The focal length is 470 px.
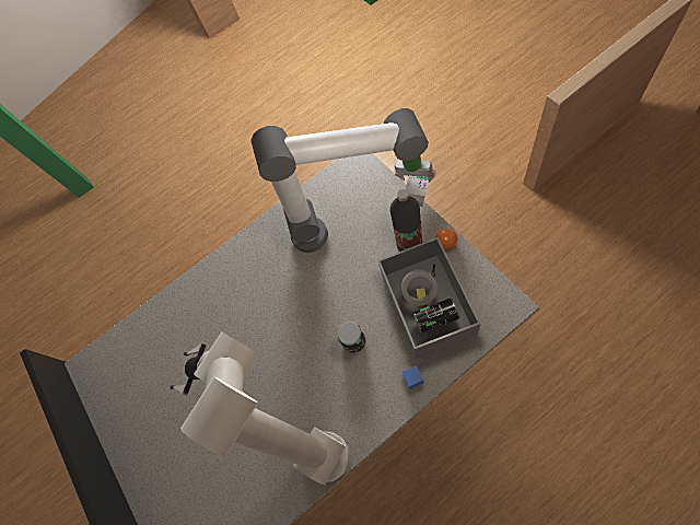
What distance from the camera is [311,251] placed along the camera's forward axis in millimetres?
1644

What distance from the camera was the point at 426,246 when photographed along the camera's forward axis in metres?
1.483

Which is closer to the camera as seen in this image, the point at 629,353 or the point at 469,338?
the point at 469,338

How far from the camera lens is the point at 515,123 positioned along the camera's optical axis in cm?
252.2

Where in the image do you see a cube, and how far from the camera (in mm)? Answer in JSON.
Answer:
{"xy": [412, 376], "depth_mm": 1377}

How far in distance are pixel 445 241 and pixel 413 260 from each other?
0.392 feet

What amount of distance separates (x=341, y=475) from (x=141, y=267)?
5.717 ft

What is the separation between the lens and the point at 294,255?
166.5 centimetres

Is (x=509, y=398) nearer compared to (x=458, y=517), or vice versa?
(x=458, y=517)

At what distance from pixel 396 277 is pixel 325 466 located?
2.038 feet

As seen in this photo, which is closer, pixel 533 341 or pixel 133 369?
pixel 133 369

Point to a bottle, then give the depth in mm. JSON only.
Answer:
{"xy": [406, 221], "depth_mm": 1381}

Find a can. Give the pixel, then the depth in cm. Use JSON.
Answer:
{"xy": [436, 315], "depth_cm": 135.5}

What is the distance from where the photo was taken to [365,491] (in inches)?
75.44

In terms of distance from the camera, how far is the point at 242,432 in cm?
93.3

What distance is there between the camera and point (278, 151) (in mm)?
1209

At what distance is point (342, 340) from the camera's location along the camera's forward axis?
140.7 cm

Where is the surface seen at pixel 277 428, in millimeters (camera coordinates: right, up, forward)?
(-159, -363, 1038)

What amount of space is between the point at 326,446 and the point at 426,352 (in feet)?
1.304

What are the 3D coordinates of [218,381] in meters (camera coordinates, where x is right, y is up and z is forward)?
(-0.252, -0.227, 0.906)
